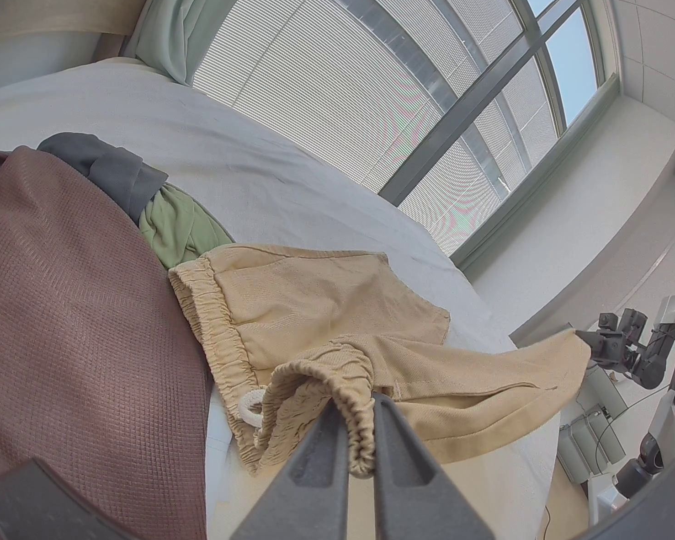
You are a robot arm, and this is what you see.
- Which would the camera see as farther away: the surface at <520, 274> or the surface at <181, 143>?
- The surface at <520, 274>.
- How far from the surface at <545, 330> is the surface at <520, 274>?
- ~0.81 metres.
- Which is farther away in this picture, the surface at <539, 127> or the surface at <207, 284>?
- The surface at <539, 127>.
